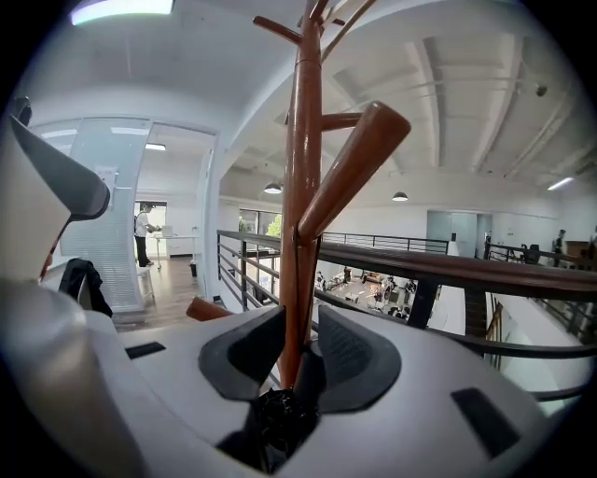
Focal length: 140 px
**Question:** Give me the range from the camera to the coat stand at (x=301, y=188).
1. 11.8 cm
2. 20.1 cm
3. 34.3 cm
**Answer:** 1

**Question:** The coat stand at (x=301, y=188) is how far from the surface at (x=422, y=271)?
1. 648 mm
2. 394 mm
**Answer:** 2

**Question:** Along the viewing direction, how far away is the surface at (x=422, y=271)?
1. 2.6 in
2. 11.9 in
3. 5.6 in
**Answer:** 2

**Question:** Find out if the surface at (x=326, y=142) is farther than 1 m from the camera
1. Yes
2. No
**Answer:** 1

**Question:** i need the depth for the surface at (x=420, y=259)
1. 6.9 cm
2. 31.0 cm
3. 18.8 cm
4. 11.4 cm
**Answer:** 2

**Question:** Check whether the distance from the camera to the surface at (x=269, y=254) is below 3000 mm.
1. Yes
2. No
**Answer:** 2

